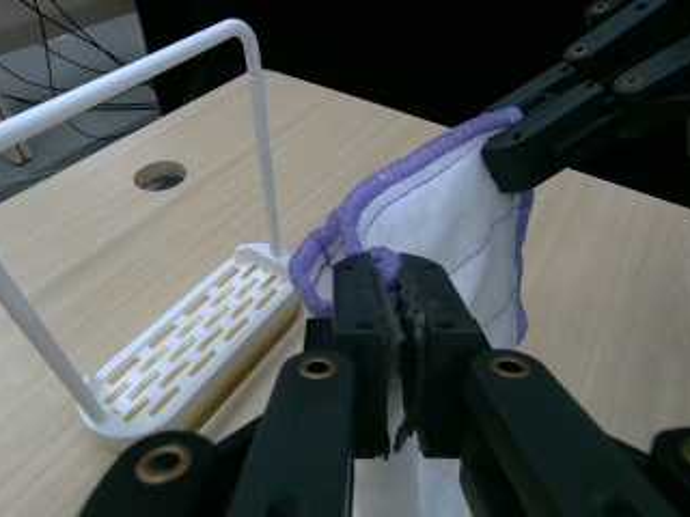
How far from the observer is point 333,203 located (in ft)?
1.418

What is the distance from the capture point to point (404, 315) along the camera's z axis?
90 mm

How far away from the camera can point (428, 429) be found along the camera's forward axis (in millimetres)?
76

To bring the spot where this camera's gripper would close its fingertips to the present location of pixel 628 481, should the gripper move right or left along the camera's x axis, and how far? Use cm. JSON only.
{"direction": "right", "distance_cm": 1.9}

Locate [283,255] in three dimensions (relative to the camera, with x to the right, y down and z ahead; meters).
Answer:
(-0.046, -0.002, 0.348)

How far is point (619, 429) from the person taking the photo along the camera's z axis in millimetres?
289

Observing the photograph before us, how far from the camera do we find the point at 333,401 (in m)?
0.062

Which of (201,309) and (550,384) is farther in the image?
(201,309)

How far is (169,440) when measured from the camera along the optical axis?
5.8 cm

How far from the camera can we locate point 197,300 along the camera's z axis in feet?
1.089

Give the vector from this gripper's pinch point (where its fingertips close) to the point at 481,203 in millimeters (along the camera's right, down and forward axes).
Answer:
(37, -26, 46)

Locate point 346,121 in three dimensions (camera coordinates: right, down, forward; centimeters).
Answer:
(0.1, -15.7, 53.5)

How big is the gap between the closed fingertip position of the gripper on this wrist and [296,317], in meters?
0.233

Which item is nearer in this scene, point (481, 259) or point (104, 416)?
point (481, 259)

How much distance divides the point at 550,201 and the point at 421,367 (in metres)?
0.422

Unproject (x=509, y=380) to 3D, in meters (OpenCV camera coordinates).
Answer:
(0.023, 0.017, 0.065)

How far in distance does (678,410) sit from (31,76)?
2.199 meters

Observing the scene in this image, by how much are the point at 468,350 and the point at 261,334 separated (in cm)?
25.0

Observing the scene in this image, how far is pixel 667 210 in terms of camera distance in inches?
17.63

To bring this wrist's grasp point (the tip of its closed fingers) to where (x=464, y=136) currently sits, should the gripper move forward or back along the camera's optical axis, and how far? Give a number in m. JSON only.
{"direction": "forward", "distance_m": 0.041}

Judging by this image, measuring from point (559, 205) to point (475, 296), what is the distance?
0.331 metres

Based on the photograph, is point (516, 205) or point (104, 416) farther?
point (104, 416)

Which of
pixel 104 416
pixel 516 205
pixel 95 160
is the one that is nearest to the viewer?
pixel 516 205

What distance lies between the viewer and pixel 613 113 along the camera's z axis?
0.146m

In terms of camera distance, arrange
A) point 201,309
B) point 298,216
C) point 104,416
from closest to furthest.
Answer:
point 104,416
point 201,309
point 298,216

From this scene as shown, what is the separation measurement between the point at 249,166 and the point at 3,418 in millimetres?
289

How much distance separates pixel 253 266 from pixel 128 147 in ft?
0.772
